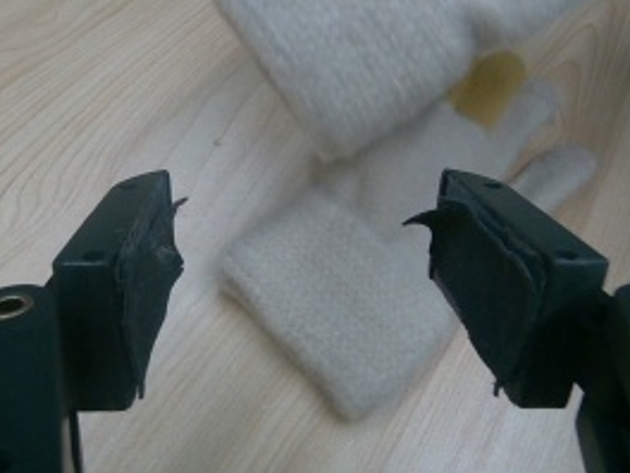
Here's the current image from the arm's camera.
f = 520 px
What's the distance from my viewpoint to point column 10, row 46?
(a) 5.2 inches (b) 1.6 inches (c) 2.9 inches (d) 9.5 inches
d
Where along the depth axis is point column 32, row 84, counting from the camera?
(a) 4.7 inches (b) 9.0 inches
b
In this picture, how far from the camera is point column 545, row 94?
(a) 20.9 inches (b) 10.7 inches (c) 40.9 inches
b
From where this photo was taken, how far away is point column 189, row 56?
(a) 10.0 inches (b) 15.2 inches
a
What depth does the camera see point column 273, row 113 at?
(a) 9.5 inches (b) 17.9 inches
a
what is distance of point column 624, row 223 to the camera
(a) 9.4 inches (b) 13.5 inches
a
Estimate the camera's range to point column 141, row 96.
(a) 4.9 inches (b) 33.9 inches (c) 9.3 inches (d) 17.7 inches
c
